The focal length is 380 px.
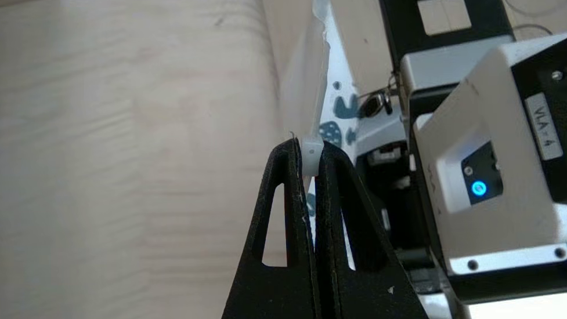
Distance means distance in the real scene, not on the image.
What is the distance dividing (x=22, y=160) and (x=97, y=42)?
12.5 cm

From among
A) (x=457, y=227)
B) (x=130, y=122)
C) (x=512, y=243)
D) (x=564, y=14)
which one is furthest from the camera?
(x=564, y=14)

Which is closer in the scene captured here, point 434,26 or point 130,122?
point 130,122

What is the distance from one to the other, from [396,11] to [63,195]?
1.495 ft

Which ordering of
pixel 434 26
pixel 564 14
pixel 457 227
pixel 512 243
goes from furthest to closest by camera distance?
pixel 564 14, pixel 434 26, pixel 457 227, pixel 512 243

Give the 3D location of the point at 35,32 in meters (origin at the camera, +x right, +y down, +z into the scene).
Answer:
(-0.233, -0.119, 0.350)

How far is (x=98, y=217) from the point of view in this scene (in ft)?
1.000

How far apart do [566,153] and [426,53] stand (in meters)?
0.300

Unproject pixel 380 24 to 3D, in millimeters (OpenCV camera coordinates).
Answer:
(302, -418, 1177)

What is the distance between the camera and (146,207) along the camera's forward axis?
0.997 ft

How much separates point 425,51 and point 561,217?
0.315 metres

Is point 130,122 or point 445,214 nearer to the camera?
point 130,122

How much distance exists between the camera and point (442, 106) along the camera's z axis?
0.371 metres

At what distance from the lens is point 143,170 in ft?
1.023

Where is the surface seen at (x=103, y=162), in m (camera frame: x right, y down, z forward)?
(-0.152, 0.003, 0.316)

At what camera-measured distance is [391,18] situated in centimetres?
51.3

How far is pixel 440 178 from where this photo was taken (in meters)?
0.412

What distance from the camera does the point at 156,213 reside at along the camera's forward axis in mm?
302

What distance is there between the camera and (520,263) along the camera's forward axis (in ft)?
1.386

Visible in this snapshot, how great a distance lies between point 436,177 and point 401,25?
21.9 cm

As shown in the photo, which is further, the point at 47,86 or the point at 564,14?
the point at 564,14

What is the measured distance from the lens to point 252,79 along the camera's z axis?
13.06 inches

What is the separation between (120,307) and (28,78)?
0.223 m
